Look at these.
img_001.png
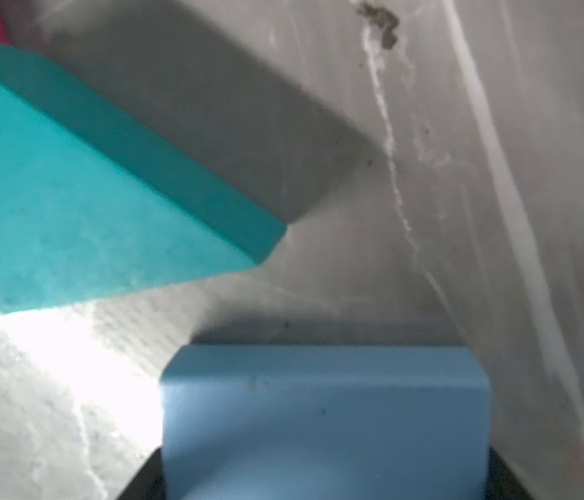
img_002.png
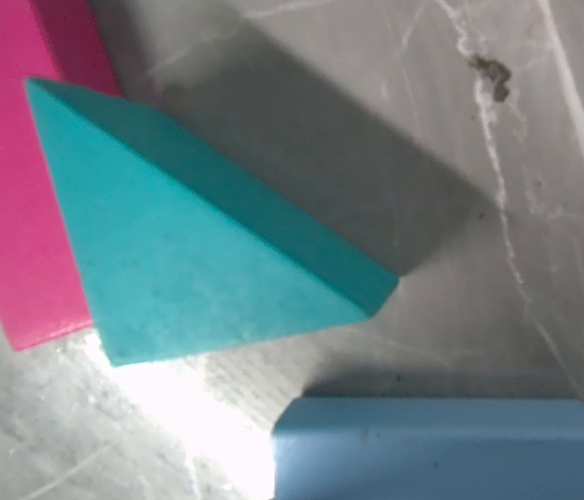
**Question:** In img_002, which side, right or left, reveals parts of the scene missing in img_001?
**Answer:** left

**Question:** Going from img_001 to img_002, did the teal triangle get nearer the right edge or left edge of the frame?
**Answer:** right edge

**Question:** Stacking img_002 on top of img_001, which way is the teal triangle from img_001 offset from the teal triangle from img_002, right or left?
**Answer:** left

